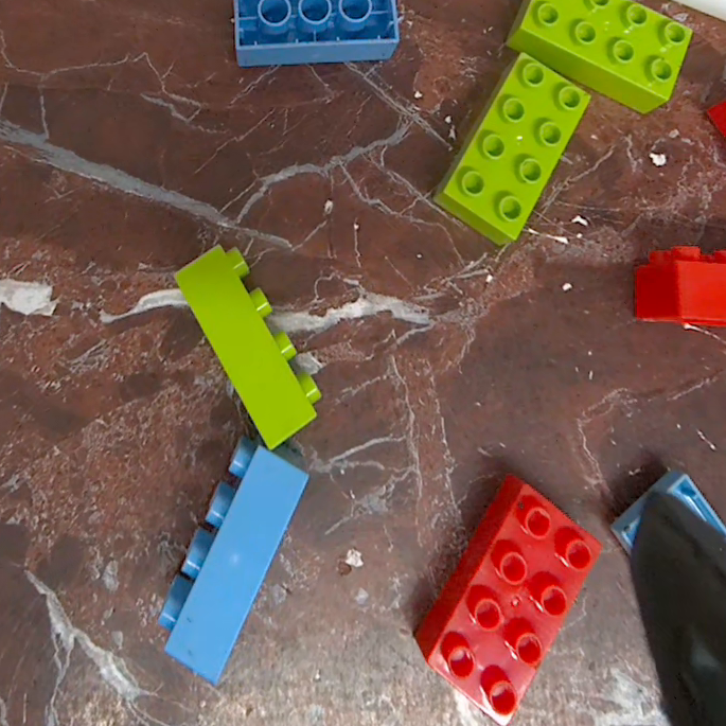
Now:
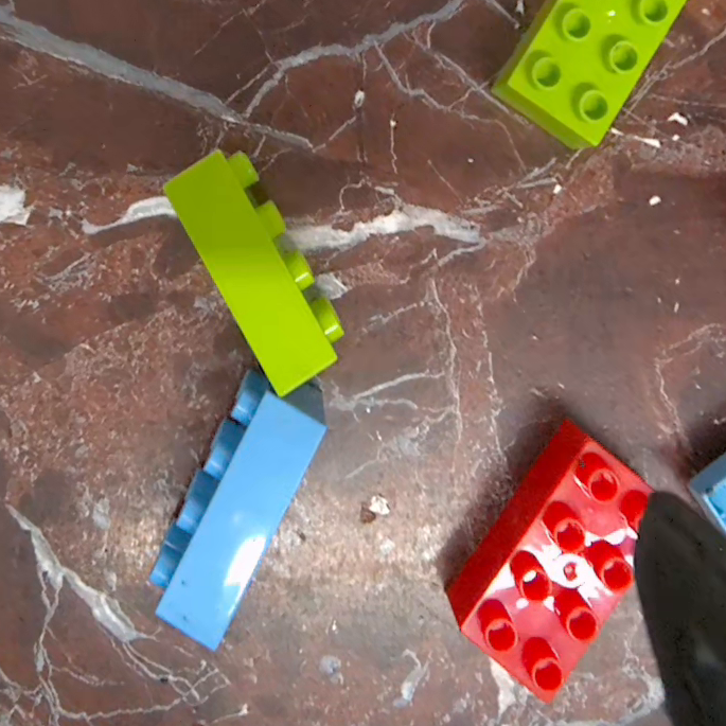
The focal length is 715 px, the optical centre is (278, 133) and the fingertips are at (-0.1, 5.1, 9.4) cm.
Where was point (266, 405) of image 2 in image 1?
[258, 458]
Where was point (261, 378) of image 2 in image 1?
[253, 438]
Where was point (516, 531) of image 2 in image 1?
[470, 569]
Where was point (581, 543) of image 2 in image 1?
[523, 574]
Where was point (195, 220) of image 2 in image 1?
[200, 302]
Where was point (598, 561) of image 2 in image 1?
[538, 590]
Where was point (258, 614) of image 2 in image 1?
[250, 665]
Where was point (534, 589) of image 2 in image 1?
[487, 619]
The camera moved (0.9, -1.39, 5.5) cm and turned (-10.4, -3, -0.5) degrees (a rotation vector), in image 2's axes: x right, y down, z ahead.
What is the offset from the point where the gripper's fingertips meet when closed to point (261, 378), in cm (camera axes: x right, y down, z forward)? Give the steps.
Same point in image 1: (253, 438)
Lens distortion: small, but non-square pixels can throw off triangulation
Estimated depth ≈ 21.4 cm
Right of the camera ≈ -0.5 cm
Down from the camera ≈ 6.9 cm
From the fingertips = (right, down, depth) - fingertips = (-0.5, 6.9, 21.4) - (-0.1, 5.1, 9.4) = (-0.4, 1.8, 12.0) cm
Is that point where the fingertips would close? no
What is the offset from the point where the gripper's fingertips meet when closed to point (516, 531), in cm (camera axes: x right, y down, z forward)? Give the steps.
Same point in image 1: (470, 569)
Lens distortion: small
With the camera's turn undone = (470, 569) rotated by (10.4, 3, 0.5) degrees = (489, 413)
Shift in y = 413 - 531 = -118 px
Pixels from centre = 413 - 133 = 280 px
Depth = (focal length * move down - pixels from centre * move ahead) / shift = (715 * (-1.39) - 280 * 5.5) / (-118) = (-993.85 - 1540) / (-118) = -2533.85 / (-118) = 21.5 cm
Right of the camera ≈ 7.1 cm
Down from the camera ≈ 11.3 cm
From the fingertips = (right, down, depth) - fingertips = (7.1, 11.3, 21.5) - (-0.1, 5.1, 9.4) = (7.2, 6.2, 12.1) cm
Is that point where the fingertips would close? no
